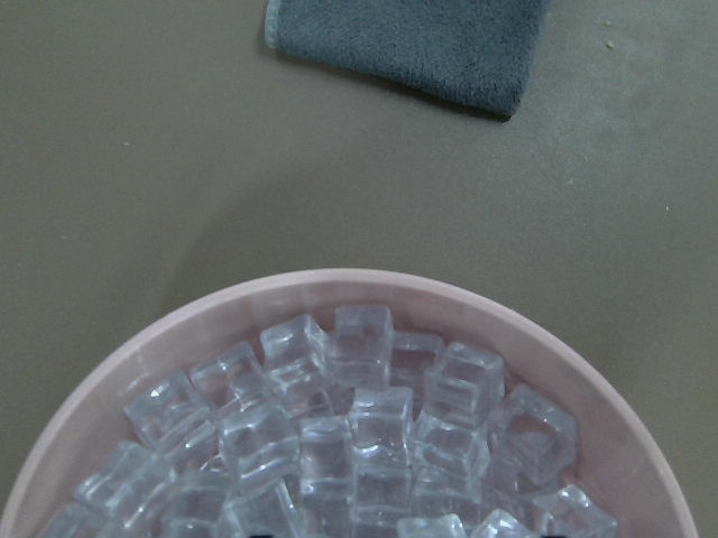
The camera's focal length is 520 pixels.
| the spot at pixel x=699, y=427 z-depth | 236 mm. |
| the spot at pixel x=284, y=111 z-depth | 245 mm. |
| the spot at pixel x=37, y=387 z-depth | 242 mm. |
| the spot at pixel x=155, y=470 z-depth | 168 mm. |
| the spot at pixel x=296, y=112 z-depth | 245 mm. |
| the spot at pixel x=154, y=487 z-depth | 166 mm. |
